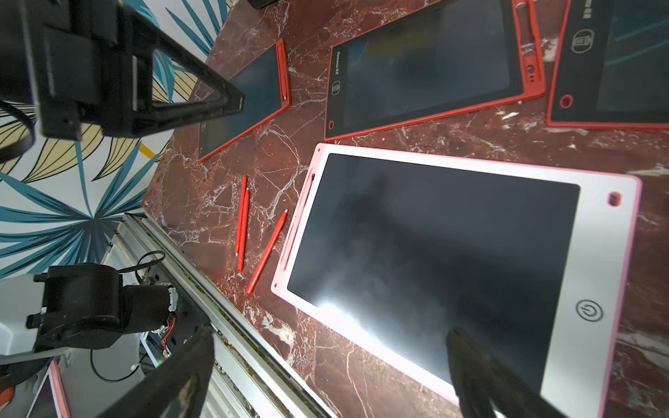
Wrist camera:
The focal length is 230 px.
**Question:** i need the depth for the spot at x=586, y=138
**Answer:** 18.5 cm

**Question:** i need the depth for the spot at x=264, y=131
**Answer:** 38.0 cm

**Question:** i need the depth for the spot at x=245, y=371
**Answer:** 28.6 cm

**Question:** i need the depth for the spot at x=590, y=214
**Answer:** 17.1 cm

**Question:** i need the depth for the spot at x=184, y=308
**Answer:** 35.6 cm

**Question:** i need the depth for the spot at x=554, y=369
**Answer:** 16.1 cm

